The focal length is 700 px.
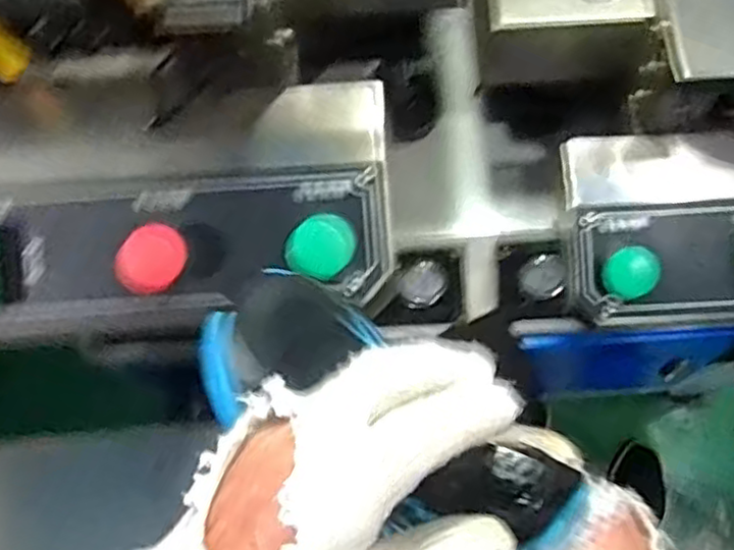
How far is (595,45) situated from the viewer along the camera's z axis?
534 mm

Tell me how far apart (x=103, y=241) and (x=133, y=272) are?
0.044 m

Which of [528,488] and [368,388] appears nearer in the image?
[368,388]

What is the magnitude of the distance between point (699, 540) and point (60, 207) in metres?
1.179

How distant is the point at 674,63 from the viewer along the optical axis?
1.518ft

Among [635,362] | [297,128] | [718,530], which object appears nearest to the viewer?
[297,128]

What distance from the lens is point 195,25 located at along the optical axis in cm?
39.3

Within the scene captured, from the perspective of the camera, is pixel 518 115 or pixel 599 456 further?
pixel 599 456

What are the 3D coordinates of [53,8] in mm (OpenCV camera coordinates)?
(-203, -177, 483)

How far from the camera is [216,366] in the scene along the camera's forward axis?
378 millimetres

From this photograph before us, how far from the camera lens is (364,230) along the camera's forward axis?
0.487m

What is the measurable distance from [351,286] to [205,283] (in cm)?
10.2

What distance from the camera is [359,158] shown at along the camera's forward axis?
485mm

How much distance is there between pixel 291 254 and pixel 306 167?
0.065 metres

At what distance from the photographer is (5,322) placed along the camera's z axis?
508 millimetres

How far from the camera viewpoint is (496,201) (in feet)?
2.327

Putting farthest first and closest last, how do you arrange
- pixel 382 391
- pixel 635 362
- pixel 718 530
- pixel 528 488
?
pixel 718 530 > pixel 635 362 > pixel 528 488 > pixel 382 391

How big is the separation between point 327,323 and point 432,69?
0.472 metres

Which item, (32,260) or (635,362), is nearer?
(32,260)

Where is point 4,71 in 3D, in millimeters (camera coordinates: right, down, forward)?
(-247, -143, 516)

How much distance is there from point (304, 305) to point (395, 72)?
1.241 ft

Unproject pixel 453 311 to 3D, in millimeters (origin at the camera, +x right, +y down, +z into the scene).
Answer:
(96, 38, 757)

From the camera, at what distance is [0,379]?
1.744 m
